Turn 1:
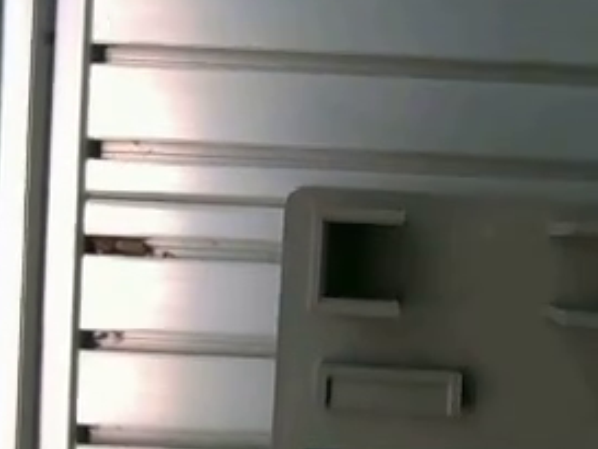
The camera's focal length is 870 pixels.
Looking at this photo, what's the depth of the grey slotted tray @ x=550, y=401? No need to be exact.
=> 14 in.
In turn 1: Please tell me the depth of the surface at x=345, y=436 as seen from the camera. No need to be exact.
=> 14 in.
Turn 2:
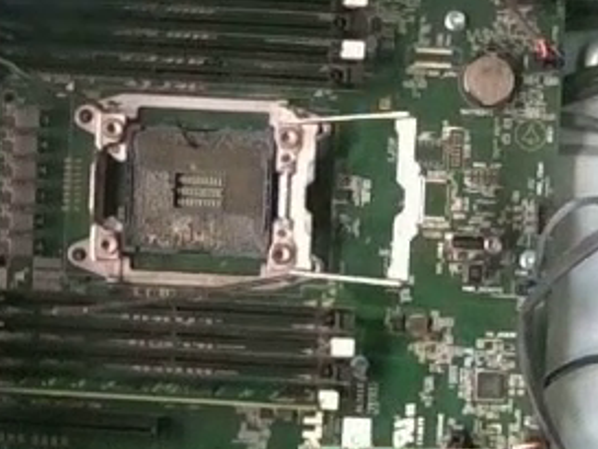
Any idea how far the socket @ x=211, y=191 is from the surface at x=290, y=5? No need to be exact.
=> 3 in.
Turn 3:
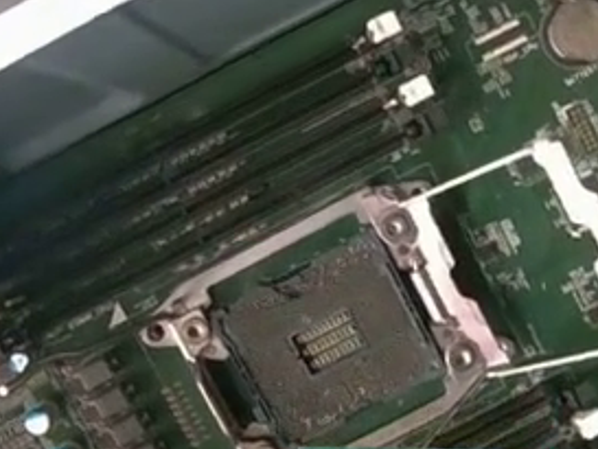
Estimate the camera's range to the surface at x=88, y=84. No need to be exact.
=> 9 in.
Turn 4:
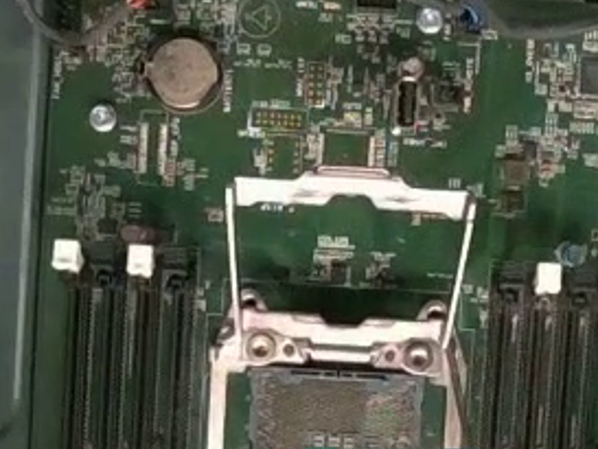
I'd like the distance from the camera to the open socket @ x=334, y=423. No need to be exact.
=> 10 in.
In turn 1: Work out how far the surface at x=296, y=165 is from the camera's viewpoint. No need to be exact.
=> 14 in.
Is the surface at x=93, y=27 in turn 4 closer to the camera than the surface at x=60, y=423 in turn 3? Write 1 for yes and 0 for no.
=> 1
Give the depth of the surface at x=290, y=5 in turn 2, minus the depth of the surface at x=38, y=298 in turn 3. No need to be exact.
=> 3 in.
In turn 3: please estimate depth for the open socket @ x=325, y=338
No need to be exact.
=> 11 in.
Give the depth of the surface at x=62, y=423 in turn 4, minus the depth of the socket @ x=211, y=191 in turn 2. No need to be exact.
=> -4 in.
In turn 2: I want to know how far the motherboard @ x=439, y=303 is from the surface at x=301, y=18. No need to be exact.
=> 5 in.
